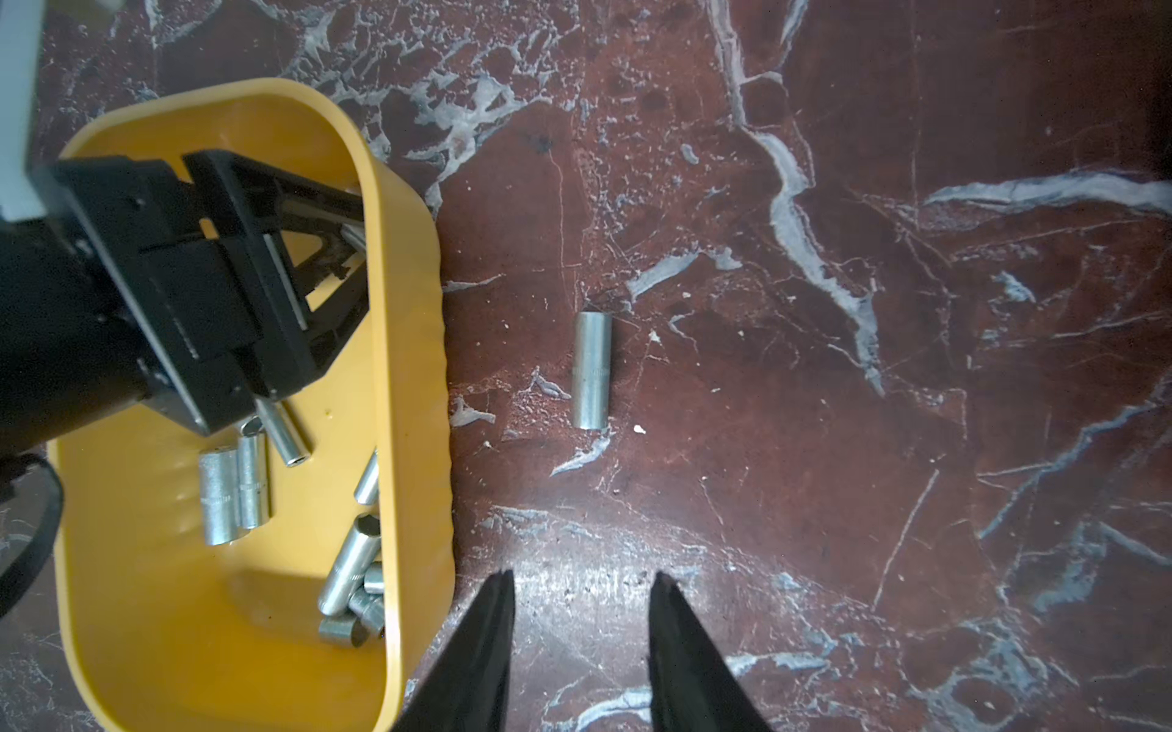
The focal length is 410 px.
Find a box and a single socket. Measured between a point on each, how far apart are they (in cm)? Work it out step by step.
Box: pixel (411, 380), depth ≈ 16.0 cm
Single socket: pixel (591, 371), depth ≈ 18.0 cm
Offset in the image plane ≈ 7.1 cm
Depth offset = 18.0 - 16.0 = 2.0 cm
Straight-line distance = sqrt(offset in the image plane^2 + depth offset^2) = sqrt(7.1^2 + 2.0^2) = 7.4 cm
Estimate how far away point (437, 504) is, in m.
0.183
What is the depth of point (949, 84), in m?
0.163
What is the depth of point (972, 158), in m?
0.162
